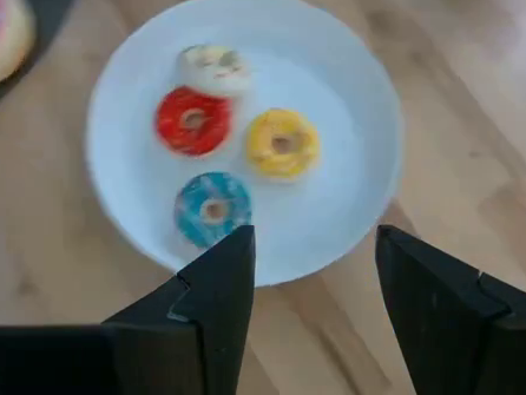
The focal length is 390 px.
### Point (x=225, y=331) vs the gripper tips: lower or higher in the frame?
Lower

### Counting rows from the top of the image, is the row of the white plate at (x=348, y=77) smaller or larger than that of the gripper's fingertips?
Smaller

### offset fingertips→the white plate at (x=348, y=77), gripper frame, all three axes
Right 3.2 centimetres, up 3.0 centimetres, forward 18.3 centimetres

